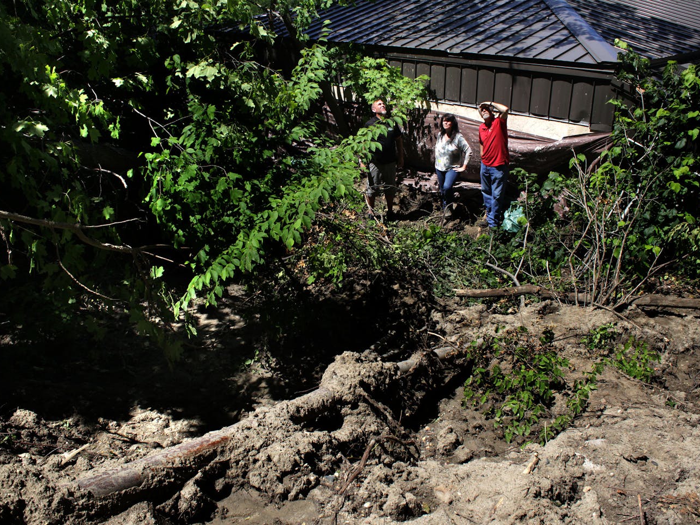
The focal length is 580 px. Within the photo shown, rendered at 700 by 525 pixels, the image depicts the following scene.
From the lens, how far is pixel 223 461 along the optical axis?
3.42 metres

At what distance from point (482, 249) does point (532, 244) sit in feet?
1.78

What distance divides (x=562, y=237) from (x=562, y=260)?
0.29 m

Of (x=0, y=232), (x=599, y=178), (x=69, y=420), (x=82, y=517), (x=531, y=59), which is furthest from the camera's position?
(x=531, y=59)

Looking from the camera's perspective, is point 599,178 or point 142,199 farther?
point 599,178

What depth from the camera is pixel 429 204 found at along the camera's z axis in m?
8.37

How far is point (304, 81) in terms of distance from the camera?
491 cm

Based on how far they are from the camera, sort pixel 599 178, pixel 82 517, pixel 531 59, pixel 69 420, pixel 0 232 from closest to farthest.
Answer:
1. pixel 82 517
2. pixel 0 232
3. pixel 69 420
4. pixel 599 178
5. pixel 531 59

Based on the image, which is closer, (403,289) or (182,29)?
(182,29)

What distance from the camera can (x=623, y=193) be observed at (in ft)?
19.7

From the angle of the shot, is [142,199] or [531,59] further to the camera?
[531,59]

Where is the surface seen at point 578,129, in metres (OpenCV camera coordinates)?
(2.70, -1.57, 6.89)

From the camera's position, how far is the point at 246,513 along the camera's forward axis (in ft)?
10.5

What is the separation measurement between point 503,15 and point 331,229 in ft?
16.4

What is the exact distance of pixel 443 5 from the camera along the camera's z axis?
929 centimetres

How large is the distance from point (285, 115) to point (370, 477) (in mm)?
2760

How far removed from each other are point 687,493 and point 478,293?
2.93 meters

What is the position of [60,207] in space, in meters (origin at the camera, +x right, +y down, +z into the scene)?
(-1.83, -0.35, 3.63)

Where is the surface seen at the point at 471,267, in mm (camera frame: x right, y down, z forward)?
(1334, 51, 6356)

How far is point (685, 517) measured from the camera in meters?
2.99

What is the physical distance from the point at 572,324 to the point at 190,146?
140 inches

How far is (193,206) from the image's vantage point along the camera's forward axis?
3.98m

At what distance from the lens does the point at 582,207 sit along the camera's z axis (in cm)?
616
